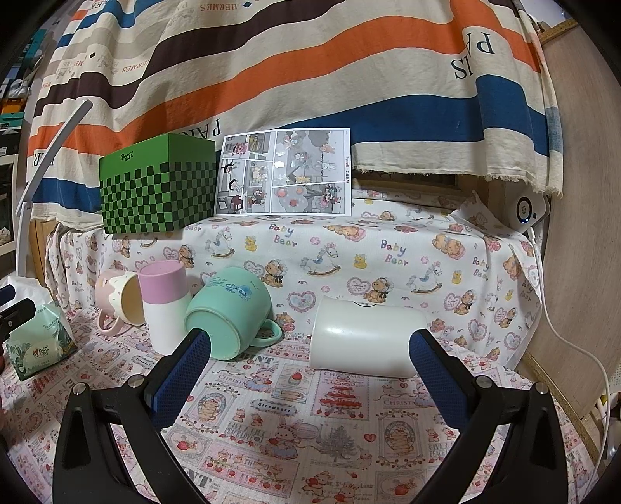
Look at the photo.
Query: Find a white cup and give the pixel.
Result: x=367, y=335
Query: How far from the spot at pixel x=480, y=136 is the spot at pixel x=316, y=130? Round it.
Result: 26 cm.
Query: distance camera the spot at pixel x=377, y=282
Round it.
Result: 28 cm.
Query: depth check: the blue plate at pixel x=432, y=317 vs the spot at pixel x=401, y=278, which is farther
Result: No blue plate in view, so I can't say.
